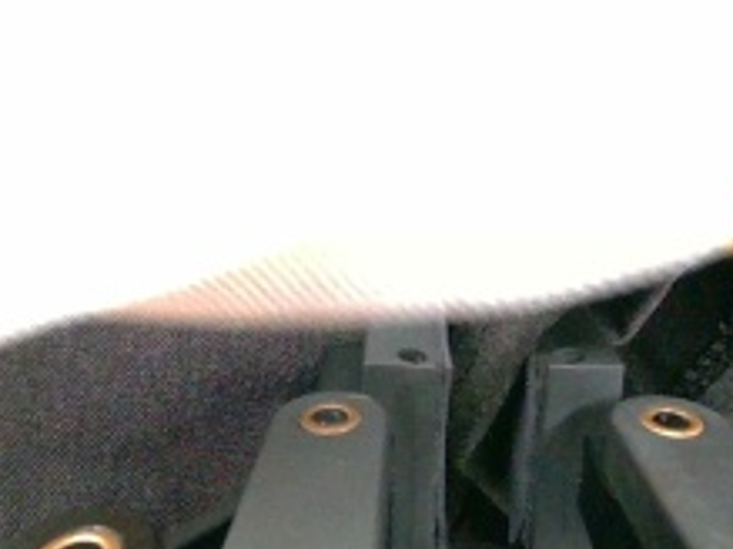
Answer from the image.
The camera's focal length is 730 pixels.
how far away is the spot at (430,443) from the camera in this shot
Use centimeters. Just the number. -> 8
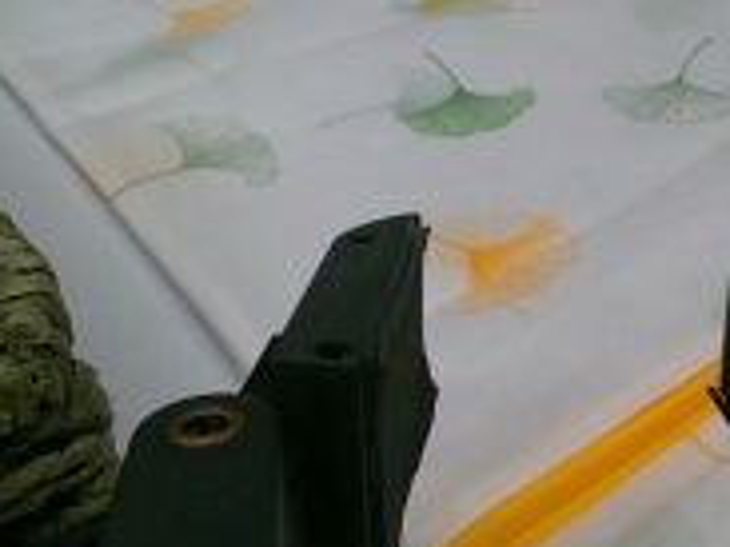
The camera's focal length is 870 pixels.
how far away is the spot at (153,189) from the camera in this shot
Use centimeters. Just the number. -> 30
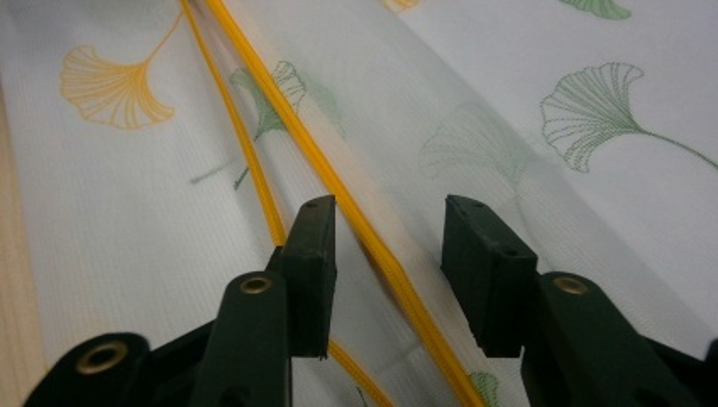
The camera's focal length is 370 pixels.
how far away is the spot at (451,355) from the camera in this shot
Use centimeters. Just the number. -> 10
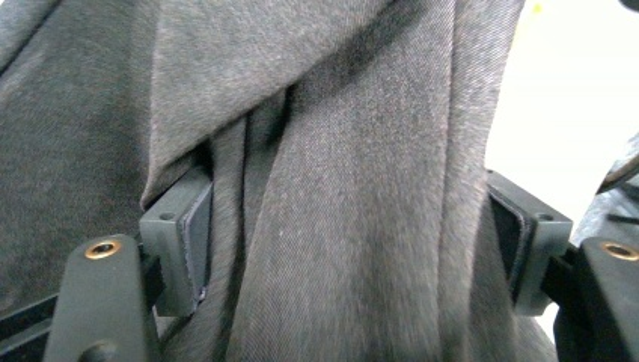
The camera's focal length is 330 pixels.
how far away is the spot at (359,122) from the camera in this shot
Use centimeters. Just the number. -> 9
